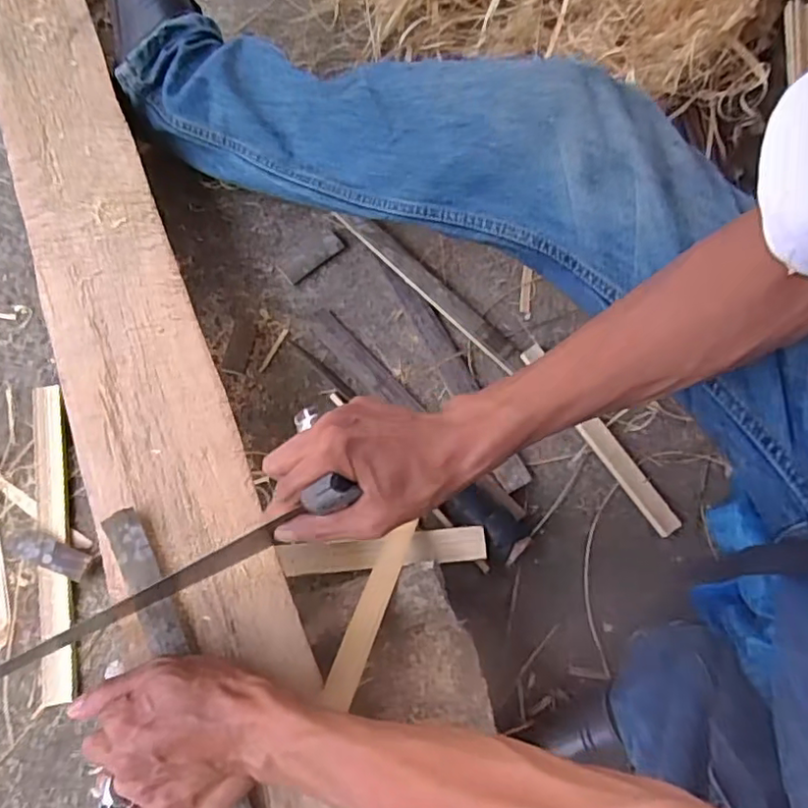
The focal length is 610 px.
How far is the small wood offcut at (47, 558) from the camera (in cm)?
58.4
